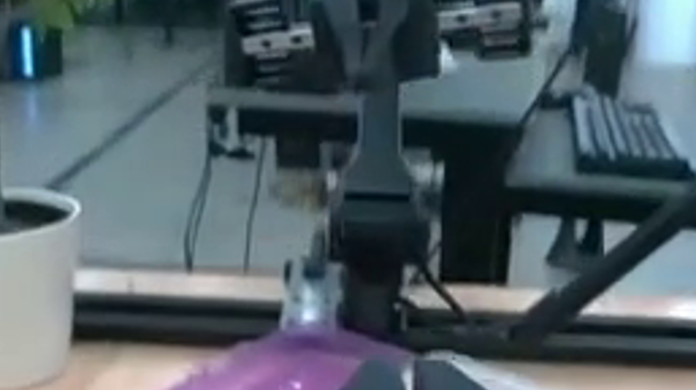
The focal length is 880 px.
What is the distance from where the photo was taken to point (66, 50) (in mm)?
5851

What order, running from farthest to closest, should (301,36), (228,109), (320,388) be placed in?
(228,109), (320,388), (301,36)

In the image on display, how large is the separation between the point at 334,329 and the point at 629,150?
0.607 metres

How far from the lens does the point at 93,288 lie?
0.881 m

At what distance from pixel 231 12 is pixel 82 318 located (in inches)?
15.05

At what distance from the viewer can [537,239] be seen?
3.966 ft

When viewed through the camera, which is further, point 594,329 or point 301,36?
point 594,329

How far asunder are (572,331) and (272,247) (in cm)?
264.9

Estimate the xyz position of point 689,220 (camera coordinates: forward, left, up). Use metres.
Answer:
(0.751, -0.290, -0.023)

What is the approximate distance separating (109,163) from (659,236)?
411.3 cm

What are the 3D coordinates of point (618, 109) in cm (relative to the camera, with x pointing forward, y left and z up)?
(150.7, -45.8, 14.3)

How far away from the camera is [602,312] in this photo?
2.870 ft

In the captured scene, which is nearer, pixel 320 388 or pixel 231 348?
pixel 320 388

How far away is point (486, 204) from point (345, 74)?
68.1cm

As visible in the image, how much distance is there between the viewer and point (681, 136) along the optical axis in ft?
4.252

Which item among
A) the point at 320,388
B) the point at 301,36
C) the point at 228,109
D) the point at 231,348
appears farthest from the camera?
the point at 228,109

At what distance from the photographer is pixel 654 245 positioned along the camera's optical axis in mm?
752

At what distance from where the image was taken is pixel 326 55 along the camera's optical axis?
1.740 feet

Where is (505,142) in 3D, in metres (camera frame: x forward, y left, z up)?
(1.137, -0.200, 0.066)

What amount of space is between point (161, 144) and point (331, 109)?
389.4cm

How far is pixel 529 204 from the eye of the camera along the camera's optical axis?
45.26 inches

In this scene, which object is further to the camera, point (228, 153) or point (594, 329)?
point (228, 153)

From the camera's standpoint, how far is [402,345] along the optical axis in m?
0.774
